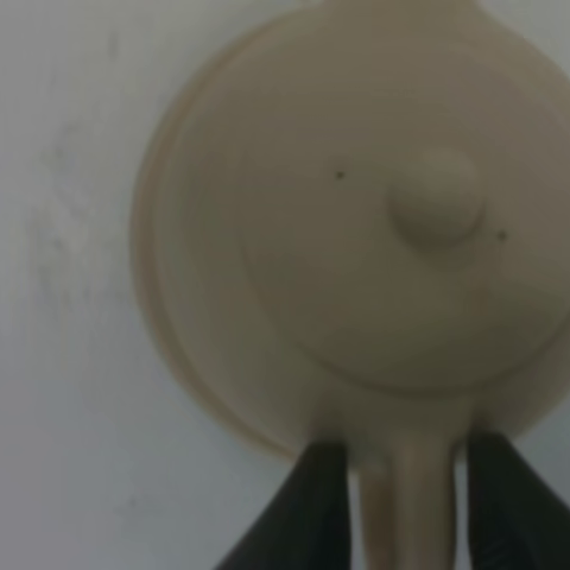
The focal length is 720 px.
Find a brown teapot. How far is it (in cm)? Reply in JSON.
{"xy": [384, 226], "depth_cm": 16.3}
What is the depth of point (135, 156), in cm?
17.3
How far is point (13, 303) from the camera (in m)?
0.168
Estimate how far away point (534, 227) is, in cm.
17.4
